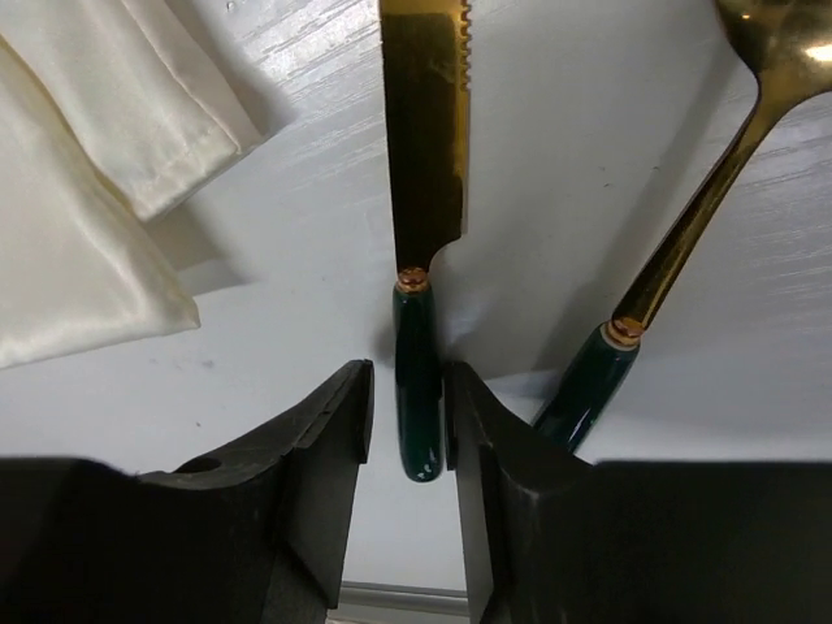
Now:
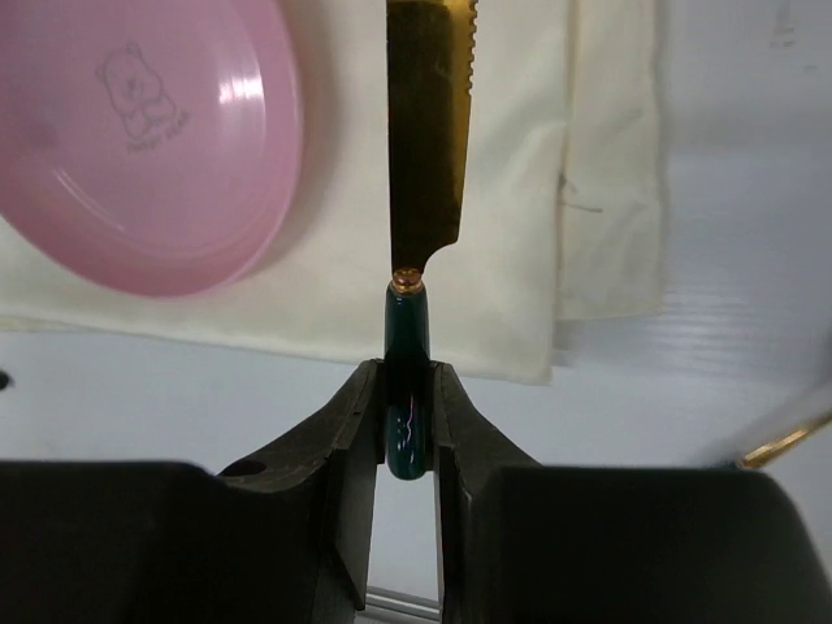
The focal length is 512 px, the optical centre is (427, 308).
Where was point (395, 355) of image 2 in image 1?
moved
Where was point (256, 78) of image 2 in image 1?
out of view
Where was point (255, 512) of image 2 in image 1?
on the gripper
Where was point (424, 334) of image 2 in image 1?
moved
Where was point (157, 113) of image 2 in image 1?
out of view
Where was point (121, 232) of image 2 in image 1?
out of view
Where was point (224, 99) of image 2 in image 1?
out of view
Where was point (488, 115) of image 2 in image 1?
out of view
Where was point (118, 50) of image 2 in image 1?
out of view
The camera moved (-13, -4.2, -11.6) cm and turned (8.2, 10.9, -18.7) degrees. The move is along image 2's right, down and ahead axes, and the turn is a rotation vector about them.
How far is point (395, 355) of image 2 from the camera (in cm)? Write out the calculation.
Same point in image 1: it moved, so can't triangulate
Estimated depth ≈ 13.2 cm
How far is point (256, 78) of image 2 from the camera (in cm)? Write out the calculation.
Same point in image 1: out of view, so can't triangulate
Estimated depth ≈ 22.6 cm
